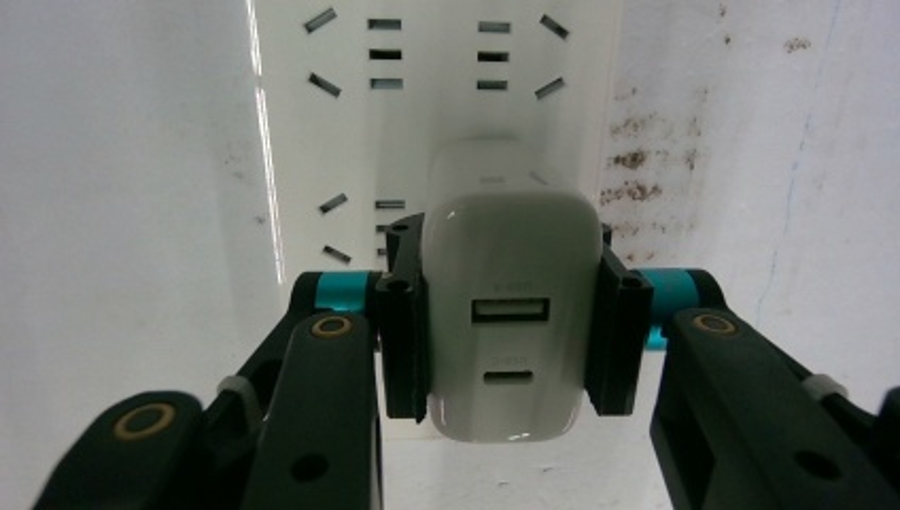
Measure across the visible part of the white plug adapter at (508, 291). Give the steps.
Actual span ~ 3.0 cm
Edge pixels: (429, 291), (593, 291)
Span in the image = 593 - 429 = 164 px
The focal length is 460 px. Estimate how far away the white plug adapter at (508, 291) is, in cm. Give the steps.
Depth = focal length * actual span / span in the image = 460 * 3.0 / 164 = 8.4 cm
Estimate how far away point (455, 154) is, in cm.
11.0
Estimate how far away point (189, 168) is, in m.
0.138
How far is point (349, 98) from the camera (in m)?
0.110
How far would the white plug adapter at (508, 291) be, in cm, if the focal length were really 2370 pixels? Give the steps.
Depth = focal length * actual span / span in the image = 2370 * 3.0 / 164 = 43.4 cm
